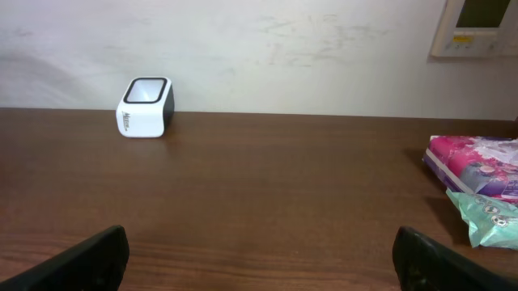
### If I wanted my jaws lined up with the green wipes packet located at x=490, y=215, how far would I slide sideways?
It comes to 25.2 cm right.

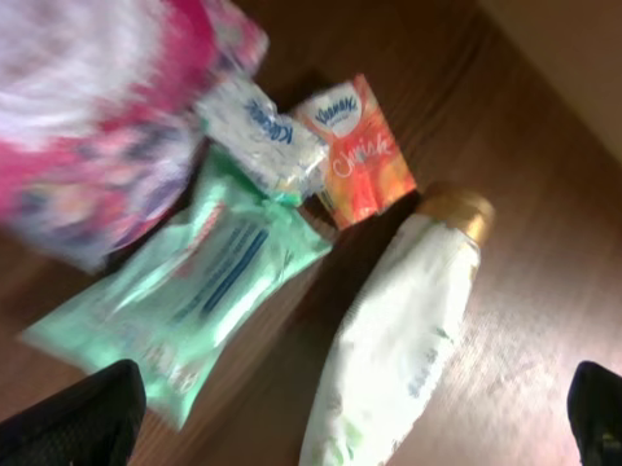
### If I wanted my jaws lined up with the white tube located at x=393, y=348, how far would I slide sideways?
It comes to 2.3 cm right.

